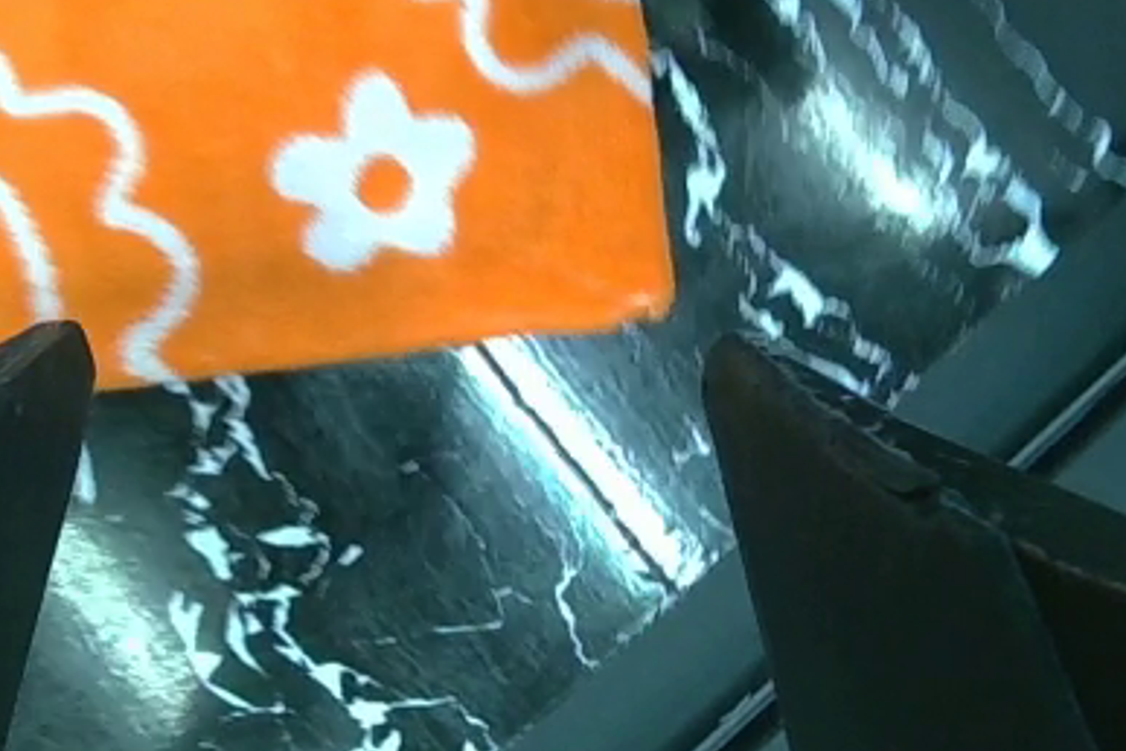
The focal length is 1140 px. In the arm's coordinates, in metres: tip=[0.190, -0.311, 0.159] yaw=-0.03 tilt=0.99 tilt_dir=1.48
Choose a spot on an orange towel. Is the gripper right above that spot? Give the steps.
Orange towel: pixel (248, 109)
Spot straight below the gripper: (353, 366)
Gap right in the image ≈ -0.027 m
Gap up in the image ≈ 0.064 m
Image right, in the arm's axes = (cos(yaw), sin(yaw)) = (cos(-0.03), sin(-0.03)) = (1.000, -0.030)
Image up, in the arm's axes = (-sin(yaw), cos(yaw)) = (0.030, 1.000)
Move = gap right × image right + gap up × image up = -0.027 × (1.000, -0.030) + 0.064 × (0.030, 1.000) = (-0.025, 0.065) m
Goal = tip + move = (0.190, -0.311) + (-0.025, 0.065) = (0.165, -0.246) m
Distance to move = √((-0.025)² + 0.065²) = 0.070 m
Lined up (within 0.02 m)? 0.070 ≥ 0.02, so no
